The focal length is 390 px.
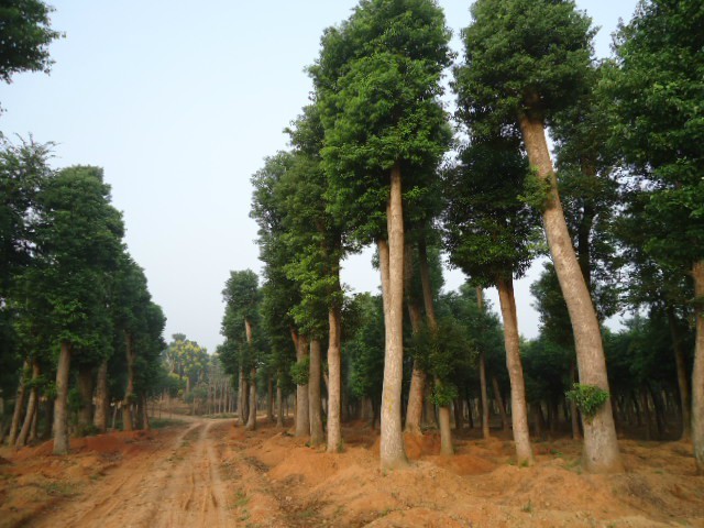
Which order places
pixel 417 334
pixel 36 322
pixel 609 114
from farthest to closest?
pixel 36 322 → pixel 417 334 → pixel 609 114

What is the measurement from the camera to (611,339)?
33.2 m

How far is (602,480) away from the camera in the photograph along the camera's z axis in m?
9.25

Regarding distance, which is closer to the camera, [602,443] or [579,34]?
[602,443]

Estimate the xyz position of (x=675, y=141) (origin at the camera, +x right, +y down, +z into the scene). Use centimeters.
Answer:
(827, -313, 998)

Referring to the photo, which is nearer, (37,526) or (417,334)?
(37,526)

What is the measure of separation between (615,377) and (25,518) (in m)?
37.8

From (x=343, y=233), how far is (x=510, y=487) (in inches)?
474

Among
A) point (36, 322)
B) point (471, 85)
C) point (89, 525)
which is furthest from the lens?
point (36, 322)

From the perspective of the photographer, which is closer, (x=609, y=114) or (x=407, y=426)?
(x=609, y=114)

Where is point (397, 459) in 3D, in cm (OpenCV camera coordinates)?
(137, 585, 1172)

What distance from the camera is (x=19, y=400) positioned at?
98.2 ft

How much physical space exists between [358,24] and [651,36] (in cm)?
917

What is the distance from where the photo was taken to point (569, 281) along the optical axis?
39.0 ft

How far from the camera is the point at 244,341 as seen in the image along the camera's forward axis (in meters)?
44.6

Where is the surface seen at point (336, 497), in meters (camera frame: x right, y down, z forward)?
(-0.43, 6.25, 10.45)

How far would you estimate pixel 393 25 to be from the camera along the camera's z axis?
13.9 metres

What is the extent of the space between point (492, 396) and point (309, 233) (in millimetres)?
40248

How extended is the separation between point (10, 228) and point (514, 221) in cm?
2237

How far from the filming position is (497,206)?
14.9 metres

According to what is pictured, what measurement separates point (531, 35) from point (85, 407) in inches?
1429

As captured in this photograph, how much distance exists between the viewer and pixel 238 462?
754 inches

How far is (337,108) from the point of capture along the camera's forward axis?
1541 centimetres
